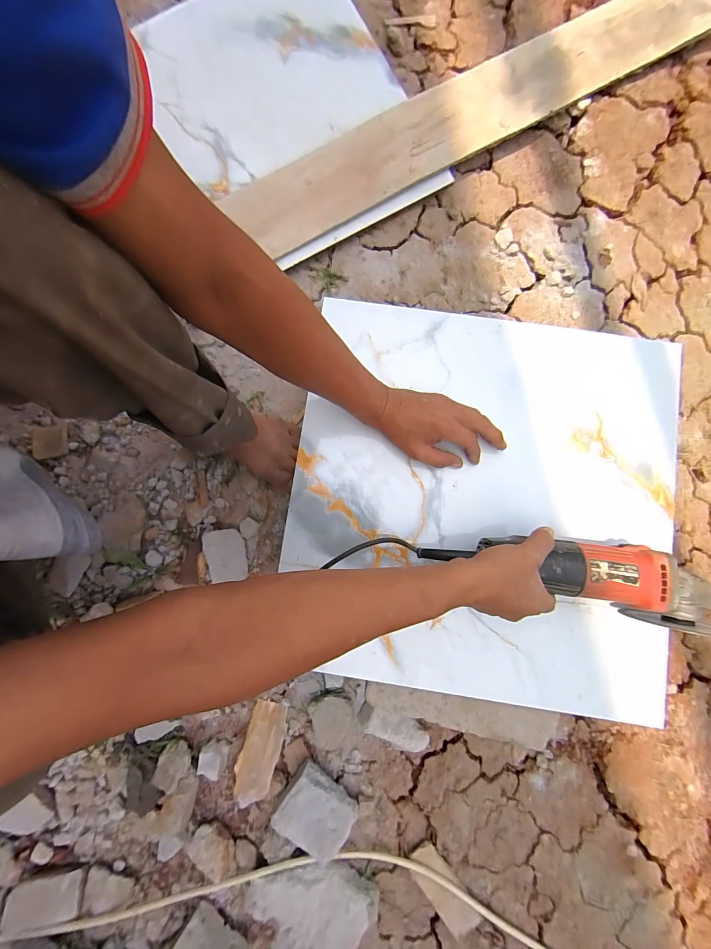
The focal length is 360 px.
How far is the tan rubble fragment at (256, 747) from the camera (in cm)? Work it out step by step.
Edges: (275, 702), (241, 808)
Real size ≈ 17.1 cm
Size in the image = sqrt((275 - 241)^2 + (808 - 702)^2) = 111 px
Distance from the camera = focal length * real size / size in the image = 360 * 17.1 / 111 = 55.5 cm
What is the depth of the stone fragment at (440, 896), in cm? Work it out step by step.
Edges: (415, 849), (471, 931)
Real size ≈ 14.3 cm
Size in the image = sqrt((471 - 415)^2 + (931 - 849)^2) = 99 px
Distance from the camera = focal length * real size / size in the image = 360 * 14.3 / 99 = 52.0 cm
